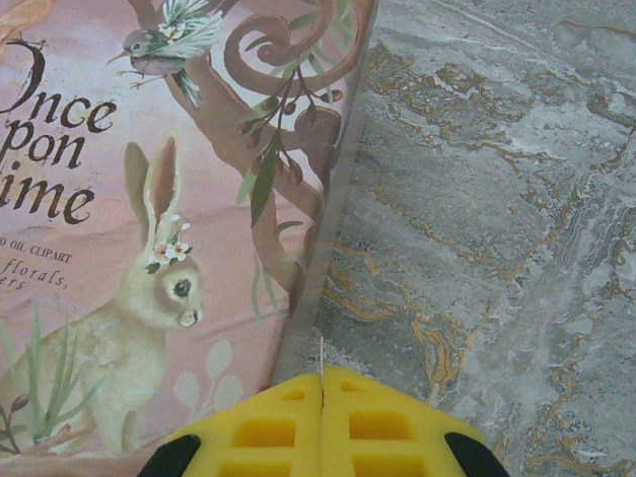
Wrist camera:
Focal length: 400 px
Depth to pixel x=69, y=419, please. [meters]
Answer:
0.095
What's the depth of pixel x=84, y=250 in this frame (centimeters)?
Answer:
10.6
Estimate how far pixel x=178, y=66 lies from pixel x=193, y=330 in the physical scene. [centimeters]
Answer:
7.8
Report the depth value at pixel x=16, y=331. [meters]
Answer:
0.102
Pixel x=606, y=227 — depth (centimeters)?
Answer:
17.9
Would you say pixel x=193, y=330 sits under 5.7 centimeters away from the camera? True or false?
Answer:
False.
